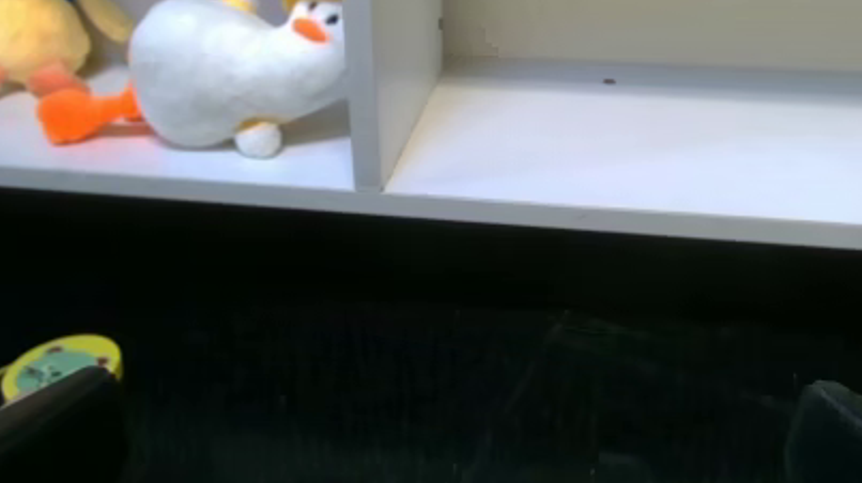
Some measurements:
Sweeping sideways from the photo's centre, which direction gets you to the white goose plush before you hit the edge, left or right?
Left.
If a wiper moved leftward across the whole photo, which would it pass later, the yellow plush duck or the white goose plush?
The yellow plush duck.
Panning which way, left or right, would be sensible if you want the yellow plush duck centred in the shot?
Left.
